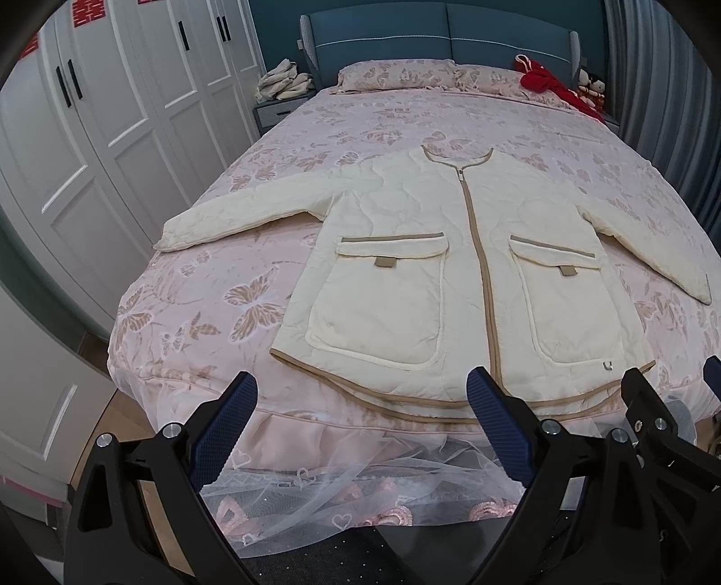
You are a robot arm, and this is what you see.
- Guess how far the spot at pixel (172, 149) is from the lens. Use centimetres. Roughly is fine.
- 102 cm.
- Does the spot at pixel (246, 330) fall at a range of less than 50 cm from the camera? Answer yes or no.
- Yes.
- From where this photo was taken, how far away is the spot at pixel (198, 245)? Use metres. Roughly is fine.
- 0.50 m.
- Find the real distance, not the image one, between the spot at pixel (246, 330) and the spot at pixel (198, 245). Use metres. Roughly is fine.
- 0.28 m.
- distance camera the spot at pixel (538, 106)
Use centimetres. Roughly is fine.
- 101 cm.
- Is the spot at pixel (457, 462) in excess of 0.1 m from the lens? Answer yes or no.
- Yes.
